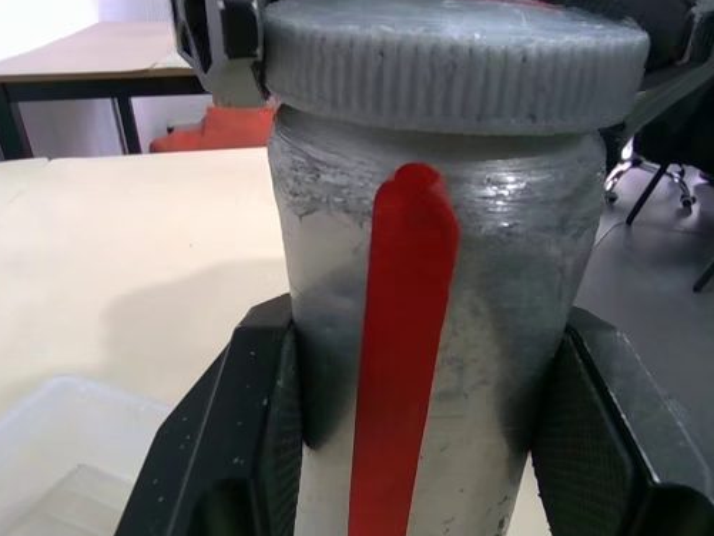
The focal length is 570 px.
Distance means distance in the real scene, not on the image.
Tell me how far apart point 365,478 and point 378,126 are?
0.049 meters

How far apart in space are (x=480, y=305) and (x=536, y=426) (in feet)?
0.104

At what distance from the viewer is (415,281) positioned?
2.54 inches

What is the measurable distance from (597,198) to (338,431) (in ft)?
0.154

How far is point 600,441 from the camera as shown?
0.211 feet

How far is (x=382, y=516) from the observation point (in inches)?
3.26

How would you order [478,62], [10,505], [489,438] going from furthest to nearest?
[10,505] → [489,438] → [478,62]

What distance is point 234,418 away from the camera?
0.211 feet

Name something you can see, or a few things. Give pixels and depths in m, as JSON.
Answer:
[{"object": "box", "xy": [32, 503], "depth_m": 0.249}]

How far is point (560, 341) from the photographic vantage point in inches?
3.10

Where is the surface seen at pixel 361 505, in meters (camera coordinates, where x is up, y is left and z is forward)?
(-0.035, -0.001, 0.083)

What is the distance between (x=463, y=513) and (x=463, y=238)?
47 millimetres

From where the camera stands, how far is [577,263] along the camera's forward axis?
0.233ft

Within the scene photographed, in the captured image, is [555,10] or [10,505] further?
[10,505]

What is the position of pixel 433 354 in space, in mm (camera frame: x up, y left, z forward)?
(-11, -9, 69)

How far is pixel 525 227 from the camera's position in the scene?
0.063m

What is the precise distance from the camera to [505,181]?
0.062m

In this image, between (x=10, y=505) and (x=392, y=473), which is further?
(x=10, y=505)
